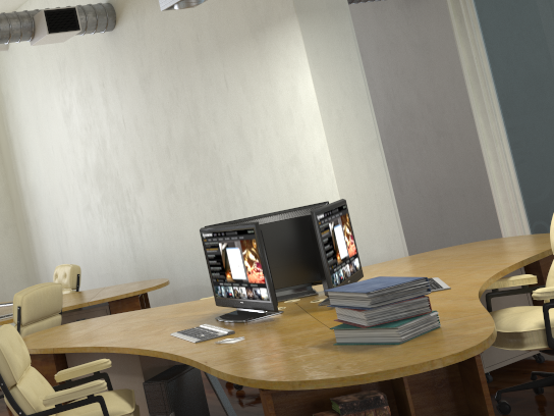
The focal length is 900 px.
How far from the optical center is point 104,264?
11.0 meters

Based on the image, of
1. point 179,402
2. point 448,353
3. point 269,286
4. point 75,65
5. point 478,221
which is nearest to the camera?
point 448,353

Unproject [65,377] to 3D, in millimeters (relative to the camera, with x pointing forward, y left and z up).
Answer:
(5130, 1198, -982)

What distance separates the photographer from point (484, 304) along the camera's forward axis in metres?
6.15

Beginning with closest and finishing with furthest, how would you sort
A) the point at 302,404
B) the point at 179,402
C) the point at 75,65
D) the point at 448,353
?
the point at 448,353
the point at 302,404
the point at 179,402
the point at 75,65

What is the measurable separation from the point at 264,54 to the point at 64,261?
17.2 ft

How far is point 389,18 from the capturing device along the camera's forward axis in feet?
43.1

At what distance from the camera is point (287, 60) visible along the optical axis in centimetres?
772

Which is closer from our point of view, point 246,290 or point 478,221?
point 246,290

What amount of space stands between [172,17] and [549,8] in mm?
3285

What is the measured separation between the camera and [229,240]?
18.0ft

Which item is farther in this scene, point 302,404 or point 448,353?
point 302,404

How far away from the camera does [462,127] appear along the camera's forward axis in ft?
41.3

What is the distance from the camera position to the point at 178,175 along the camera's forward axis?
9.34m

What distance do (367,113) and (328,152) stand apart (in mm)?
552

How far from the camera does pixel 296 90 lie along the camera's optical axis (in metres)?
7.71

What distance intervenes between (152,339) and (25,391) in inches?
37.4

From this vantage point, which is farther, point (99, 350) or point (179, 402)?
point (179, 402)

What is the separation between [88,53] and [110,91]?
0.63 metres

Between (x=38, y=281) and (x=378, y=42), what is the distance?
233 inches

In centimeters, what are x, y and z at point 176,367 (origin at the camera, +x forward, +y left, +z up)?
(610, 67, -106)

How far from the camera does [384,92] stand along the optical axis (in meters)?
13.5

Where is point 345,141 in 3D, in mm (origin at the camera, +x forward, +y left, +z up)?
(7692, -536, 549)
